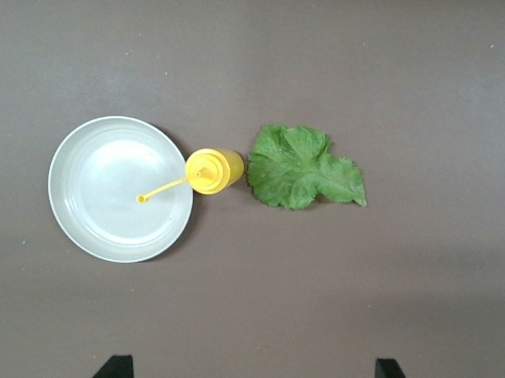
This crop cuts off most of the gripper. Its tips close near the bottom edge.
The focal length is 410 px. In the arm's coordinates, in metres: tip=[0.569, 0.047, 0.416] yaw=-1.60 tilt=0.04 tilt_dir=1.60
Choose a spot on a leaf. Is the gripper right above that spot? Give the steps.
Leaf: at (293, 168)
Going straight down, the gripper lands at: (286, 225)
Offset right in the picture ≈ 0.010 m
Offset up in the picture ≈ 0.078 m
Picture right, in the arm's axes = (cos(yaw), sin(yaw)) = (cos(-1.60), sin(-1.60)) = (-0.029, -1.000)
Picture up, in the arm's axes = (-sin(yaw), cos(yaw)) = (1.000, -0.029)
Move = offset right * picture right + offset up * picture up = 0.010 * (-0.029, -1.000) + 0.078 * (1.000, -0.029) = (0.078, -0.012) m
New position = tip + move = (0.569, 0.047) + (0.078, -0.012) = (0.647, 0.035) m
Length of the move = sqrt(0.078^2 + (-0.012)^2) = 0.079 m
Lined up (within 0.02 m)? 0.079 >= 0.02, so no
